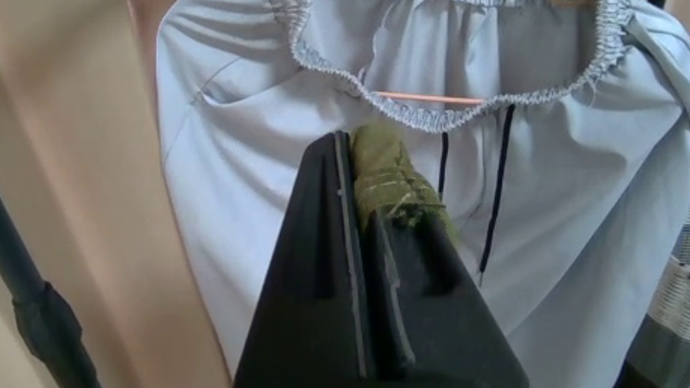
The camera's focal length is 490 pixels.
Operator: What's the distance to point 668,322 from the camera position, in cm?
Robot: Close to 87.5 cm.
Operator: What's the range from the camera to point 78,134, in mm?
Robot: Around 478 mm.
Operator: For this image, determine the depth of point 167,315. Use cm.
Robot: Point 167,315 sits about 66.3 cm away.
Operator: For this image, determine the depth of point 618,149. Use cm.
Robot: It's about 35.8 cm away.
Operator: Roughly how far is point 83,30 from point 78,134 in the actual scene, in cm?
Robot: Around 11.5 cm, point to point.
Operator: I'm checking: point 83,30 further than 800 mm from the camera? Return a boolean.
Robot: false
